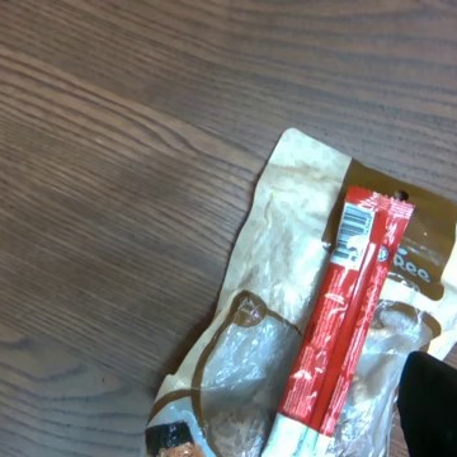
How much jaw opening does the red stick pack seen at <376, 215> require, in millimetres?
About 28 mm.

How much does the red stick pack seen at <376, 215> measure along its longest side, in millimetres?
around 125 mm

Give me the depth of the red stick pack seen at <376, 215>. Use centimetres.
21.4 cm or so.

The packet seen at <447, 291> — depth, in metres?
Maybe 0.220 m.

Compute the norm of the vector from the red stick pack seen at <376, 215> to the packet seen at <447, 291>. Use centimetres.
Looks like 5.9 cm.

